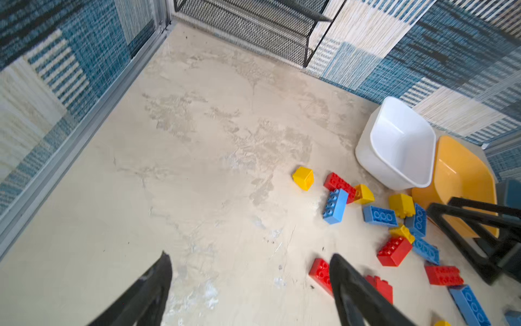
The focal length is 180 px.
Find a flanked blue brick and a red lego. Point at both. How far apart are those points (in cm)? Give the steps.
Flanked blue brick: at (378, 216), depth: about 38.6 cm
Red lego: at (397, 248), depth: about 35.5 cm
Gap in the image plane: about 5.0 cm
Depth gap = 38.6 - 35.5 = 3.1 cm
Total distance = sqrt(gap in the image plane^2 + depth gap^2) = sqrt(5.0^2 + 3.1^2) = 5.9 cm
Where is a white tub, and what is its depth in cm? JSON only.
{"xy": [395, 150], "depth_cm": 52.0}
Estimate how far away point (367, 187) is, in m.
0.399
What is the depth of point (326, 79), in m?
0.605
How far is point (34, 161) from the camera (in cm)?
30.2
